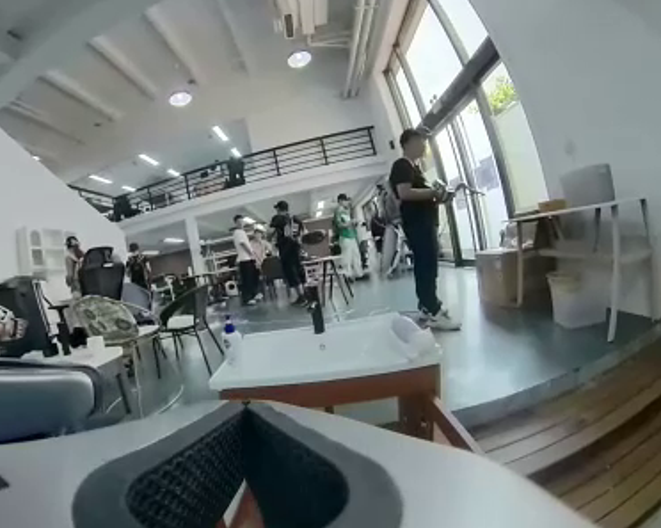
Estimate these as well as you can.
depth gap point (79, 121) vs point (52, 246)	5.8ft
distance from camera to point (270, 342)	3.1ft
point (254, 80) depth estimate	19.2ft
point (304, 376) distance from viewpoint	2.1ft
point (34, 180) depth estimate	7.8ft
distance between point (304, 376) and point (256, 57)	22.6ft
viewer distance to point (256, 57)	17.0ft
